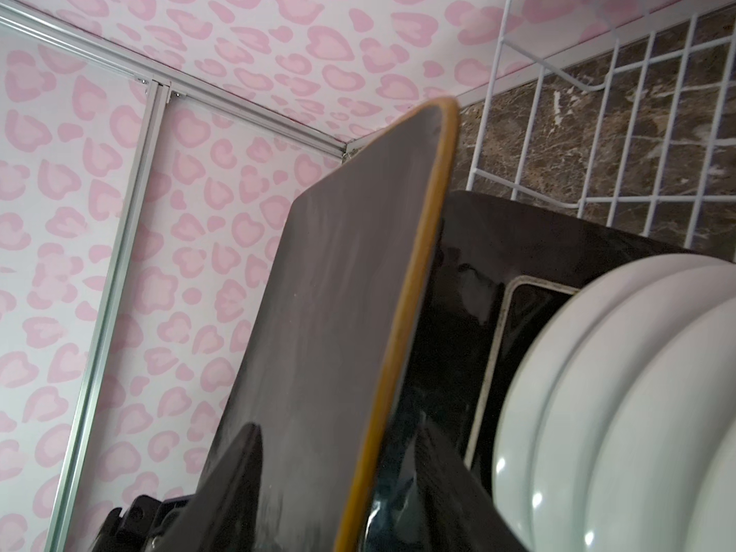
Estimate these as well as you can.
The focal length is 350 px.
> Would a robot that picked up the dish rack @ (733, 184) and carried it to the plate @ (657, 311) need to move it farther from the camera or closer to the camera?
closer
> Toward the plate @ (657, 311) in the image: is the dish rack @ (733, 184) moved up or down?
down
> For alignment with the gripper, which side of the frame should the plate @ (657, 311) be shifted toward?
left
